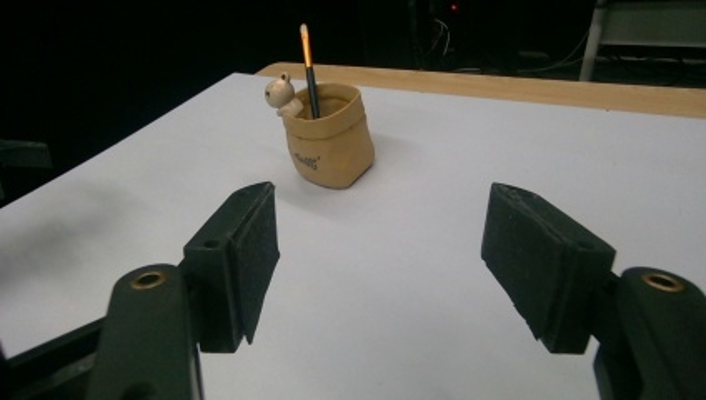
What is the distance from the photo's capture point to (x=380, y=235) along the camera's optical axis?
29.2cm

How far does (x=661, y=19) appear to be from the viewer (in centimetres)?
125.3

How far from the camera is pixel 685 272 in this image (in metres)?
0.213

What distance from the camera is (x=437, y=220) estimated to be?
0.291m

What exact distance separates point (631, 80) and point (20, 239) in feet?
6.844

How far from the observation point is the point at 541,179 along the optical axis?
29.9cm

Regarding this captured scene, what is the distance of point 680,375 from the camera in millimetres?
46

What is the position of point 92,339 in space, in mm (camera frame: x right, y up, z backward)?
(-47, -25, -65)

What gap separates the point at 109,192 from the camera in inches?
17.73

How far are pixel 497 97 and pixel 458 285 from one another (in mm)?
302

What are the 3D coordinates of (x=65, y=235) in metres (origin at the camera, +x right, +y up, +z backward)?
(-0.318, -0.040, -0.399)

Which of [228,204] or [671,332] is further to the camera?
[228,204]

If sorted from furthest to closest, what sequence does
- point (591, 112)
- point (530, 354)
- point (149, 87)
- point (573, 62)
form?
point (573, 62)
point (149, 87)
point (591, 112)
point (530, 354)

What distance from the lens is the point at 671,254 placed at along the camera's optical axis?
0.223 meters

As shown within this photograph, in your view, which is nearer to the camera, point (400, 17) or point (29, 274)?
point (29, 274)

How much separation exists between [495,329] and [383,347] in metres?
0.068

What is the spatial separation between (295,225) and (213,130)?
27.1cm

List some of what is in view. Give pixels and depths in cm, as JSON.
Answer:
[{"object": "holder", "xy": [328, 145], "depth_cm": 31.4}]
